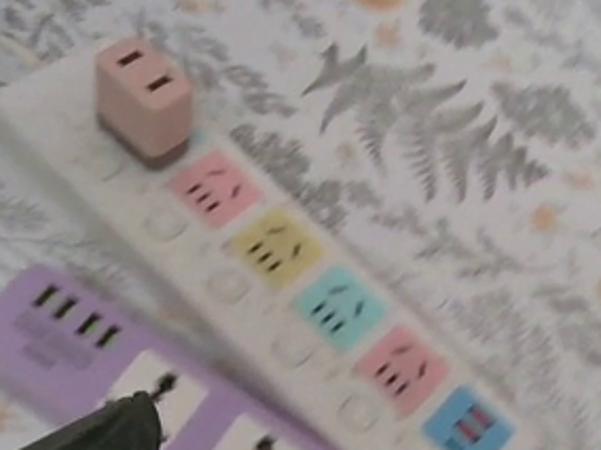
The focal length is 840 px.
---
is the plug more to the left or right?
left

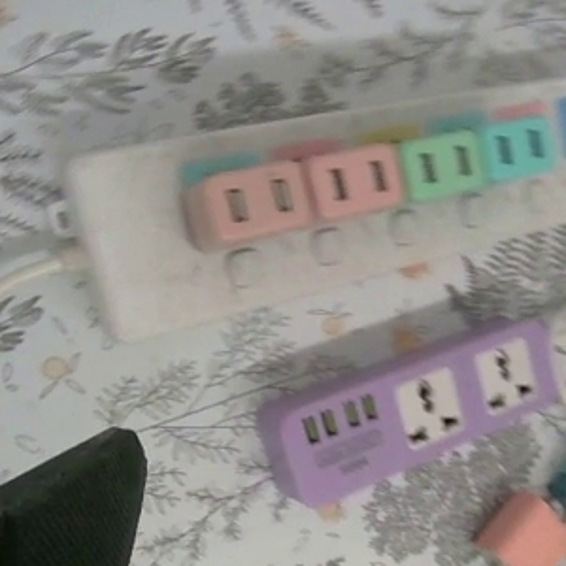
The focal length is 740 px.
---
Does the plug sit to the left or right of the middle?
right

